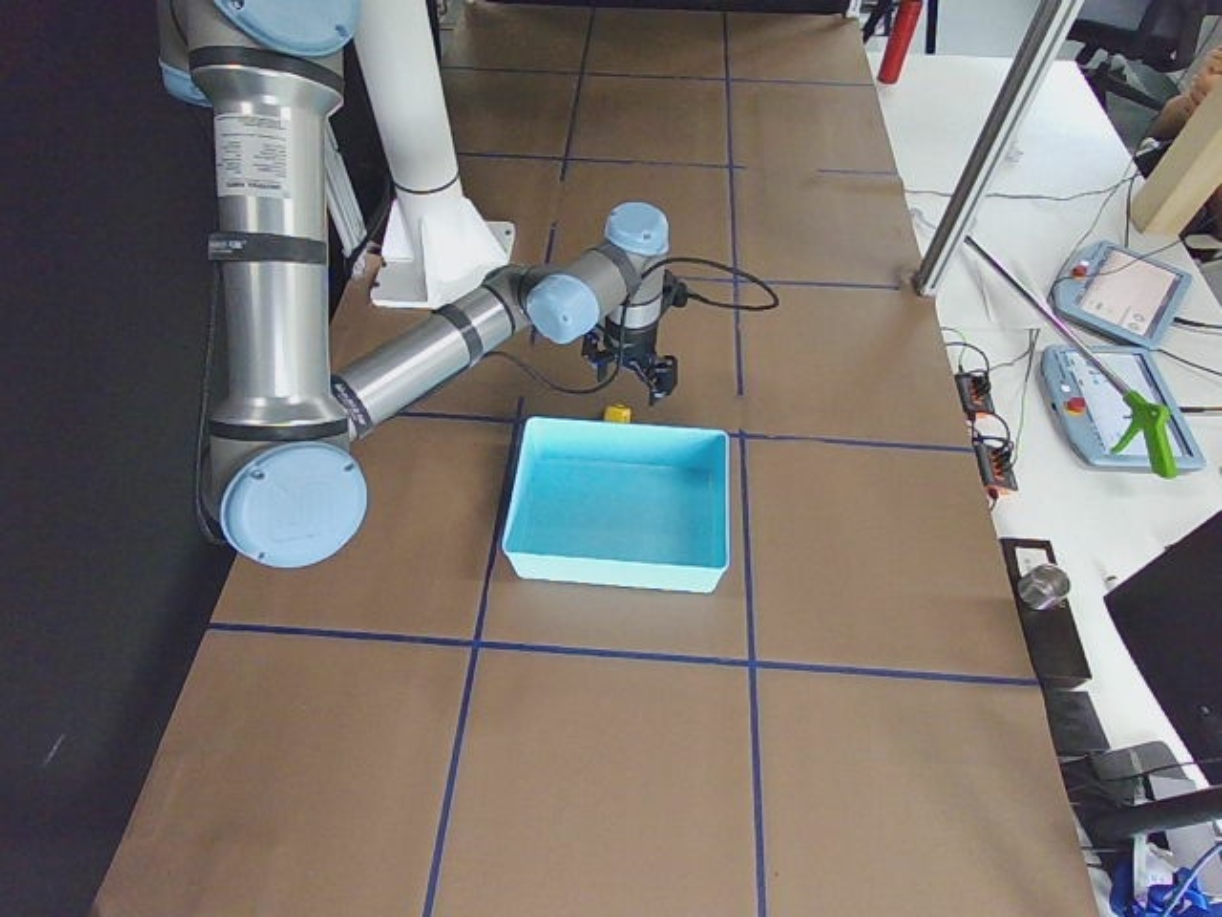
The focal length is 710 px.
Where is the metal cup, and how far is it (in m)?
(1043, 587), 1.083 m
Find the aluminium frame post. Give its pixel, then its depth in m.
(1043, 39), 1.030 m
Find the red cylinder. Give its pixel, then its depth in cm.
(902, 27), 199.7 cm
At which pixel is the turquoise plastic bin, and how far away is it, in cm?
(629, 505), 115.3 cm
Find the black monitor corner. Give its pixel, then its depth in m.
(1167, 616), 0.907 m
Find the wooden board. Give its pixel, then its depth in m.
(1173, 193), 1.646 m
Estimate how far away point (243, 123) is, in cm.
55.7
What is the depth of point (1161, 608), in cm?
91.5
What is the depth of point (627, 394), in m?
1.288
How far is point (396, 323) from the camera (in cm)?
138.9
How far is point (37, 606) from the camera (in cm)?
82.7
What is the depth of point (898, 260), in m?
1.506
